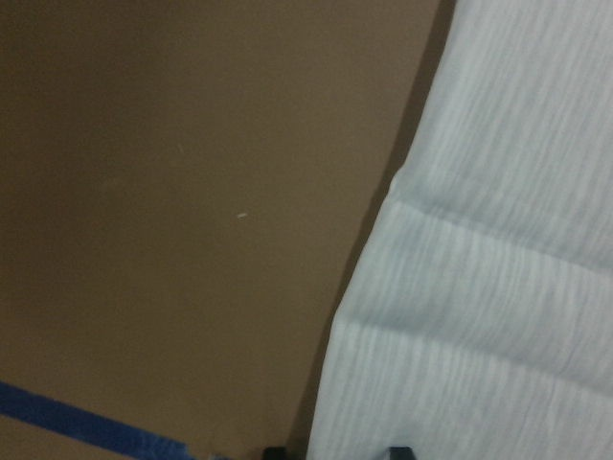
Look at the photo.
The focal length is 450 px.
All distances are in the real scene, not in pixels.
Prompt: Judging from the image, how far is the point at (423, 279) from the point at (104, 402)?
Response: Approximately 0.113 meters

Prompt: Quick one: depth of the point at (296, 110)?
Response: Approximately 0.149 meters

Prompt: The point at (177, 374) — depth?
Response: Approximately 0.147 meters

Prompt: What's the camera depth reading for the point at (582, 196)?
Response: Approximately 0.159 meters

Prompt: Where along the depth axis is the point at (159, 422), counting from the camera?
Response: Approximately 0.147 meters

